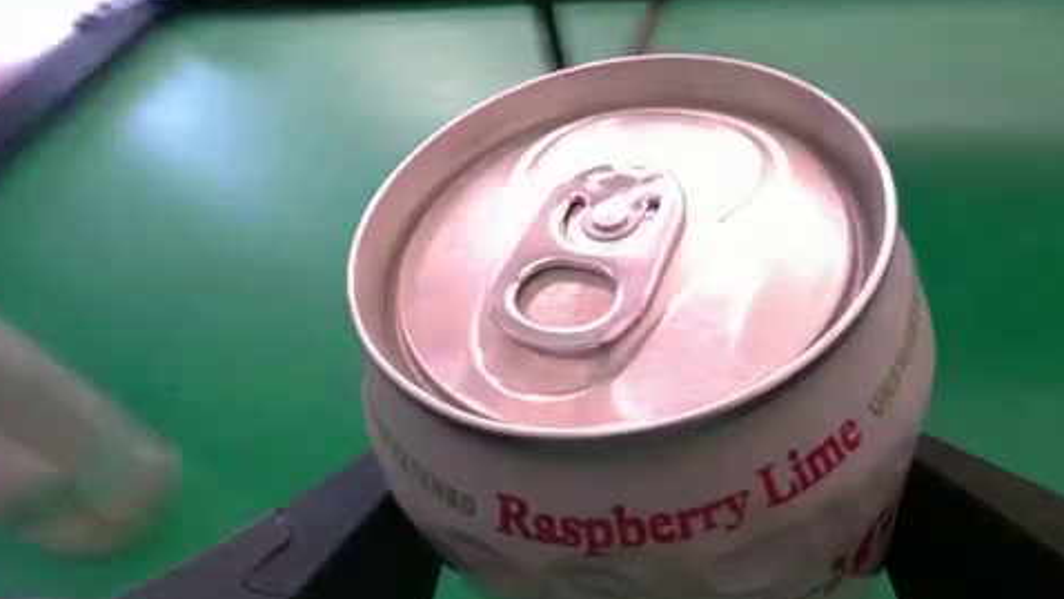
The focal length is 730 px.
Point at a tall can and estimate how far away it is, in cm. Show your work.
Location: (642, 317)
Edges: (363, 397), (927, 397)
Apparent size = 927 - 363 = 564 px
Real size ≈ 6.1 cm
Distance = focal length × real size / apparent size = 730 × 6.1 / 564 = 7.9 cm
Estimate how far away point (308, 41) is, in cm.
54.5
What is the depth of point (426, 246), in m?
0.086
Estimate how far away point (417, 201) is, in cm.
8.9
